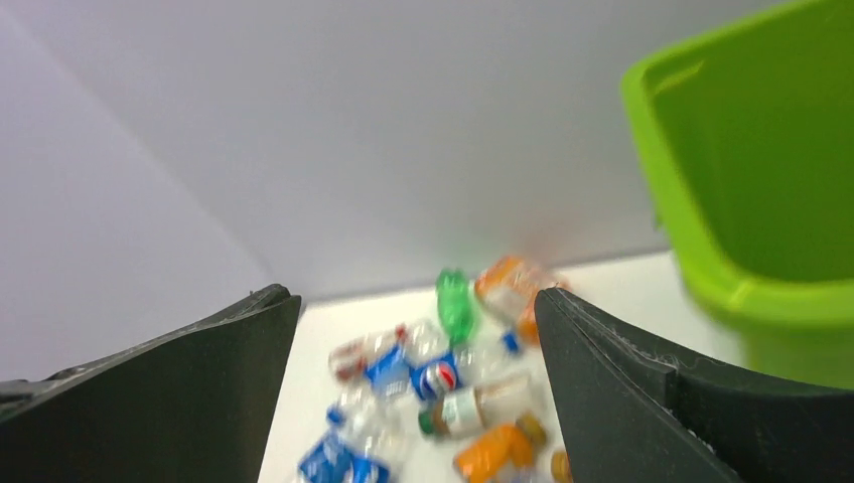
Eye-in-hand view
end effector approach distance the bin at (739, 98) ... 25cm
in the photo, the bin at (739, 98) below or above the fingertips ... above
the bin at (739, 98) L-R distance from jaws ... right: 27cm
